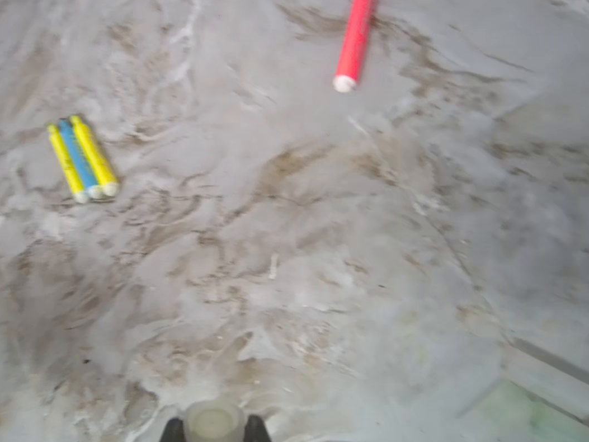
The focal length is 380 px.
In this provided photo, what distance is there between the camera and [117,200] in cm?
34.3

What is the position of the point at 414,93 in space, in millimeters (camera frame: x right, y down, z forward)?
(79, -83, 287)

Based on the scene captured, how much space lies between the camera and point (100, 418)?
0.949 feet

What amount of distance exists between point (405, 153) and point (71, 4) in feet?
1.546

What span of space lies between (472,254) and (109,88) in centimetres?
37.2

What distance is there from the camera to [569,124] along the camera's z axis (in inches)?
10.05

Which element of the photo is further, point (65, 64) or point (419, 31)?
point (65, 64)

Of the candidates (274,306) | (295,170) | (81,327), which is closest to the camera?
(274,306)

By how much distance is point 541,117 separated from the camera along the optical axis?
0.855ft

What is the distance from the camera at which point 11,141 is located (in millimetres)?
424

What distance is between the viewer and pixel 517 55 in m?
0.274

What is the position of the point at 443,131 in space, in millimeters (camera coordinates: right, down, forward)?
(93, -55, 274)

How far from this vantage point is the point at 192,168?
1.069ft

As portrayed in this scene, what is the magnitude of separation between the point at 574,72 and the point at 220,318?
265 millimetres

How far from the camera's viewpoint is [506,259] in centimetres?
24.5

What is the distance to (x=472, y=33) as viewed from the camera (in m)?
0.286

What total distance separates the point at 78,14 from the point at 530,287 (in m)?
0.536

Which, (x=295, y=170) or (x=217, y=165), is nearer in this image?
(x=295, y=170)

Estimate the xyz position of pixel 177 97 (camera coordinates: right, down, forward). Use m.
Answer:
(-0.117, -0.113, 0.354)

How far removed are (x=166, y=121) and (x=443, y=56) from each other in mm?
232

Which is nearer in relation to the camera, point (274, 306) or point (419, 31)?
point (274, 306)

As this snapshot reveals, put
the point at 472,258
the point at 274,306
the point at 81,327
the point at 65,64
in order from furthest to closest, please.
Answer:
the point at 65,64
the point at 81,327
the point at 274,306
the point at 472,258

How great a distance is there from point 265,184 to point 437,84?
133 mm
